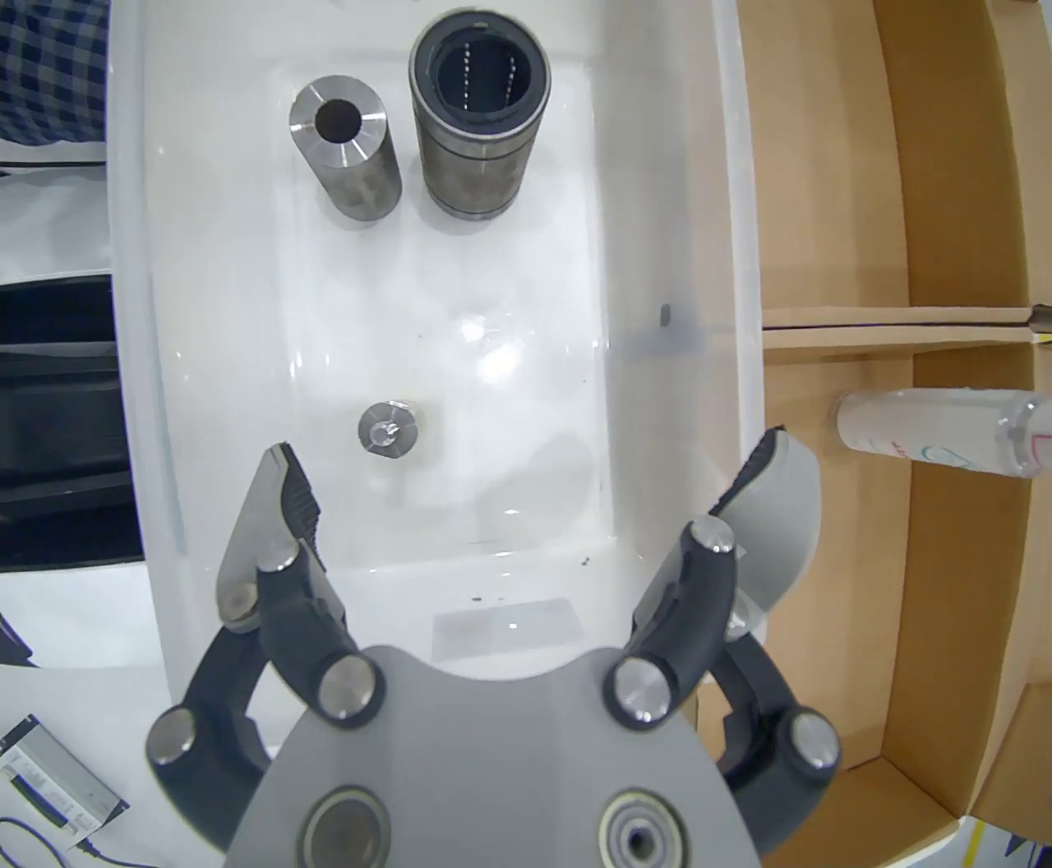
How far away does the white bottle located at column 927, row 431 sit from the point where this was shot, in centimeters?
18.3 centimeters
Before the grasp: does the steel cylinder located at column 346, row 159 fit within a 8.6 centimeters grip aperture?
yes
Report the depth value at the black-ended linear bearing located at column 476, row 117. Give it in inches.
5.4 inches
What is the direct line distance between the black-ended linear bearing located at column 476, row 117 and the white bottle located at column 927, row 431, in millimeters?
255 millimeters
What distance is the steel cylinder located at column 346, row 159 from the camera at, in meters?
0.151 meters
